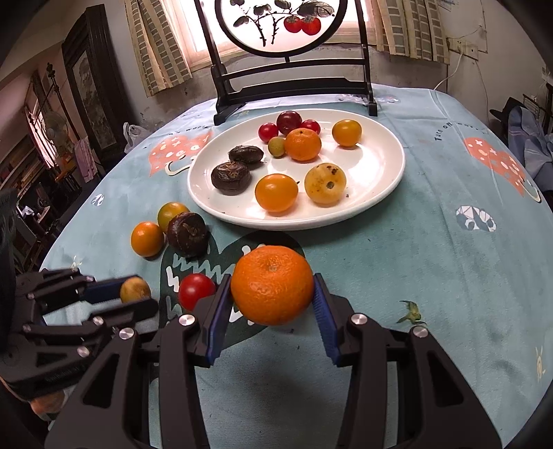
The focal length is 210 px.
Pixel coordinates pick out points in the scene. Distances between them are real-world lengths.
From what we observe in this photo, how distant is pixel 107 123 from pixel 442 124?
1.84 m

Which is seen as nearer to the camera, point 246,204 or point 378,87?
point 246,204

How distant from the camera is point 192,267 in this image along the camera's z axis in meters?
0.19

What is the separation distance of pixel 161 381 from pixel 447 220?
0.23 metres

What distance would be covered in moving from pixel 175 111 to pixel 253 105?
3.386ft

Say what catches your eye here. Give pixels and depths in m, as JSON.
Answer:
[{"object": "white plate", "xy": [368, 179], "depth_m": 0.205}, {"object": "mandarin", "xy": [272, 284], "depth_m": 0.098}]

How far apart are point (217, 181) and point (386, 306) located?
7.87 inches

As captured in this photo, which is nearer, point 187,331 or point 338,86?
point 187,331

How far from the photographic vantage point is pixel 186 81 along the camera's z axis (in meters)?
1.00

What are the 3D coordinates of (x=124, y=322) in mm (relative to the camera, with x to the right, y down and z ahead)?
(-95, 62, 100)

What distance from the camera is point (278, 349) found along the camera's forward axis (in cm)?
12.5

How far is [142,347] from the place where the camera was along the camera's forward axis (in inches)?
2.39

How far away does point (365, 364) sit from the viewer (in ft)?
0.17

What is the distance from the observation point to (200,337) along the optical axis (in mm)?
70

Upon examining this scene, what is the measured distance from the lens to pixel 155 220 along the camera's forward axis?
0.806 ft

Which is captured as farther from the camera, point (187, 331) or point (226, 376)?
point (226, 376)

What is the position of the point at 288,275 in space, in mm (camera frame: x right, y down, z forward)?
(7, 24, 101)

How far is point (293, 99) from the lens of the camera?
458 mm
